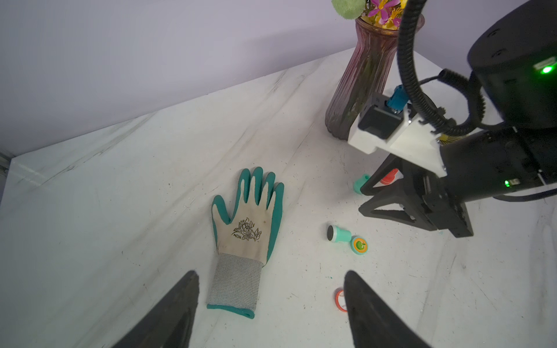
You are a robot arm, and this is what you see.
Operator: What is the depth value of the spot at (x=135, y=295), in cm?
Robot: 29.4 centimeters.
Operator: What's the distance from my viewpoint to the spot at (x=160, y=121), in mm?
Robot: 479 millimeters.
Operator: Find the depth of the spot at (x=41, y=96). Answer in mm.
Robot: 397 millimeters.
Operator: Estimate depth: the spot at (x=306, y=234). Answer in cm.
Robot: 33.7 centimeters.
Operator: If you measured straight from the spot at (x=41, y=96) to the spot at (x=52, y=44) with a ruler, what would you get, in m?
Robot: 0.112 meters.
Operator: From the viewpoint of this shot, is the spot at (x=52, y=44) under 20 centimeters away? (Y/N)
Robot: N.
